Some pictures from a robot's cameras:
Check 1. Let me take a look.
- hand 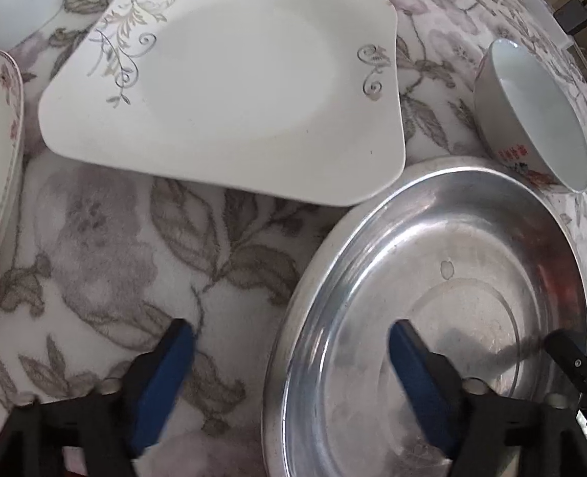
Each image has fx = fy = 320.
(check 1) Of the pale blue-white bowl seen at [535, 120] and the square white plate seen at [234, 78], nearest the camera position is the square white plate.
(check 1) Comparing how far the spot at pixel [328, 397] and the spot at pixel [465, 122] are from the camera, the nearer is the spot at pixel [328, 397].
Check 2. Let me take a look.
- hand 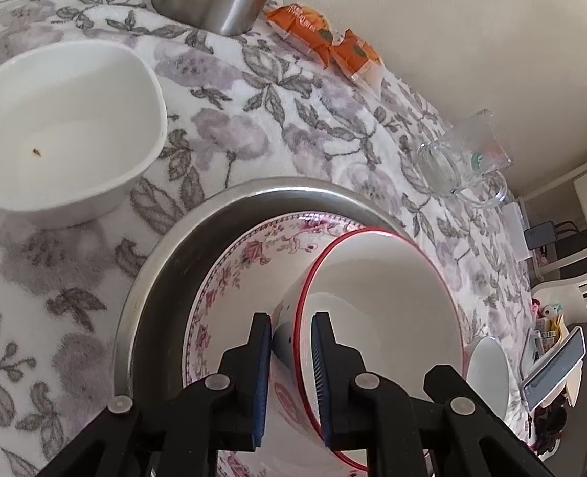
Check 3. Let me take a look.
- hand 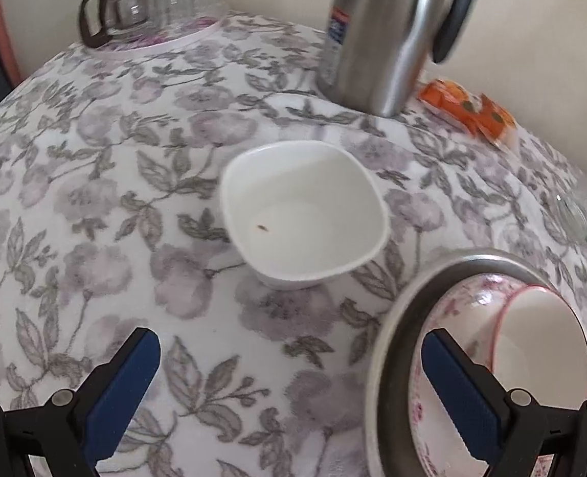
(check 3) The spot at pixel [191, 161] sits 11.2 inches from the camera.
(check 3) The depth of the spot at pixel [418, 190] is 12.1 inches.
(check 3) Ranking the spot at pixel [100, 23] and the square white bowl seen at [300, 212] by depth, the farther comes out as the spot at pixel [100, 23].
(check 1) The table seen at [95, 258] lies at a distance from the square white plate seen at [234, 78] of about 4.3 inches.
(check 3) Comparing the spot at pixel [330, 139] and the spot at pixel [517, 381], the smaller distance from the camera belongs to the spot at pixel [517, 381].
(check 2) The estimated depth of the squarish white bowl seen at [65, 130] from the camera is 6.5 inches.
